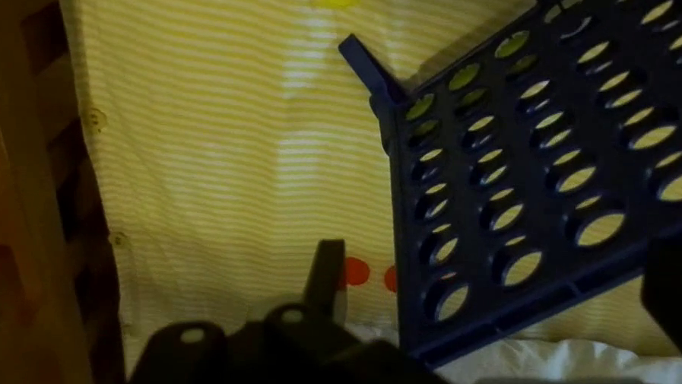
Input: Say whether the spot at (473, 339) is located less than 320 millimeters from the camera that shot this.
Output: yes
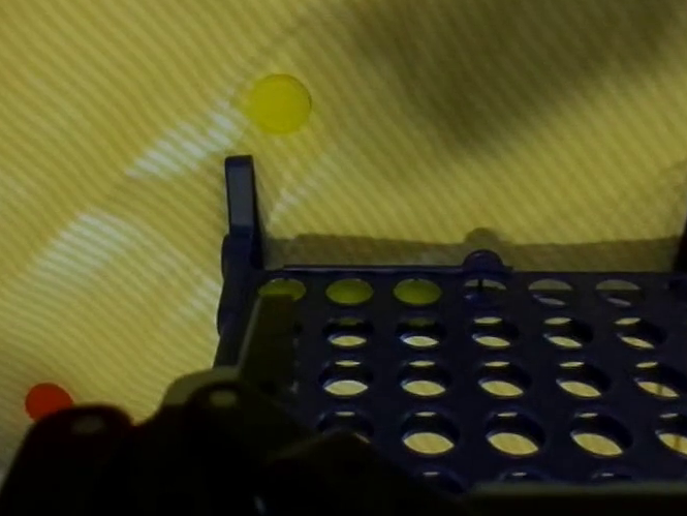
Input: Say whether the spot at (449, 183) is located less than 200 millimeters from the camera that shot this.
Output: no
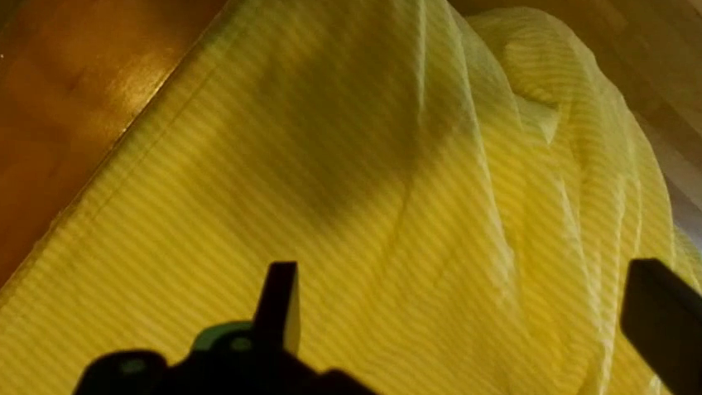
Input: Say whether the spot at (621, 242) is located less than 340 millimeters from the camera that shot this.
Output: no
